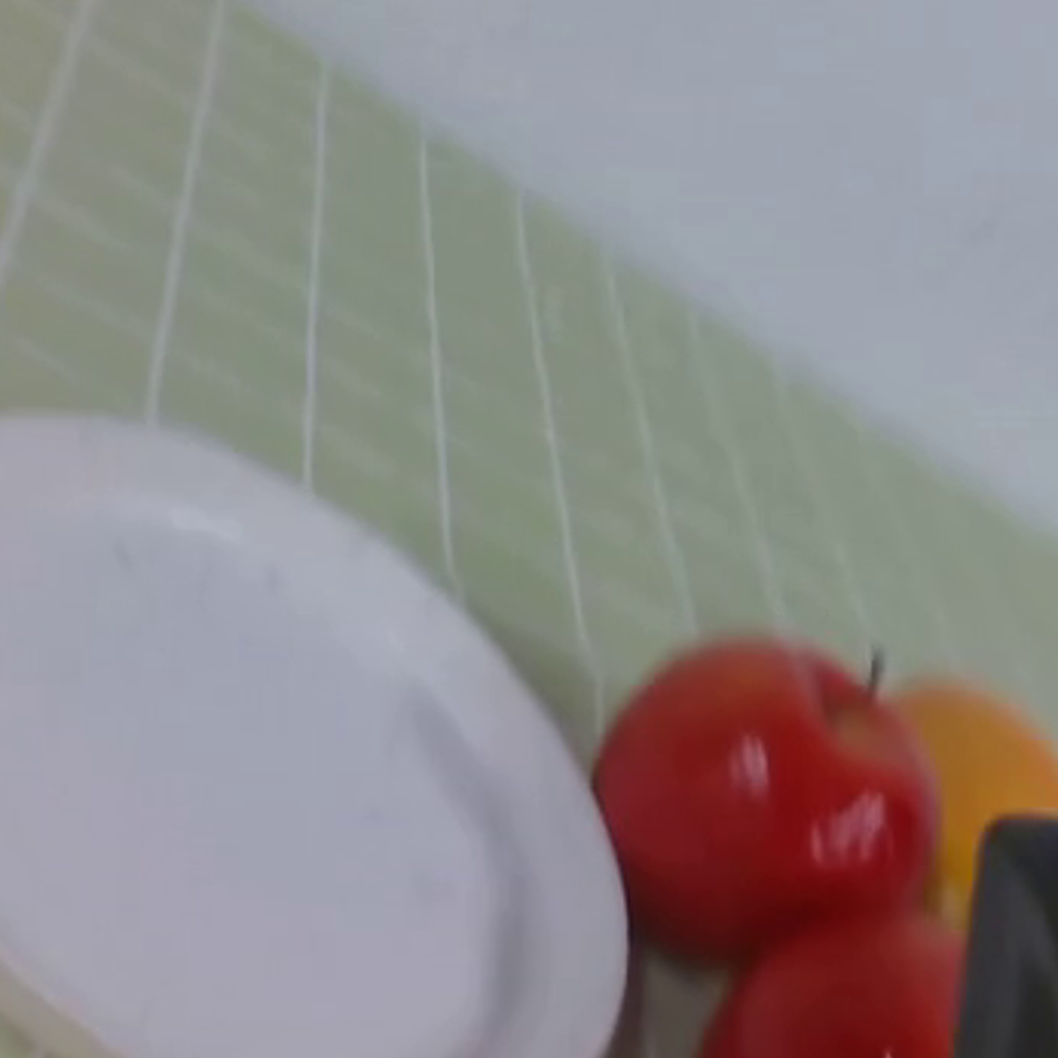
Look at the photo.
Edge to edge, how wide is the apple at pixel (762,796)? 7 centimeters
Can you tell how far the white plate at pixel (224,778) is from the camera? 38 centimeters
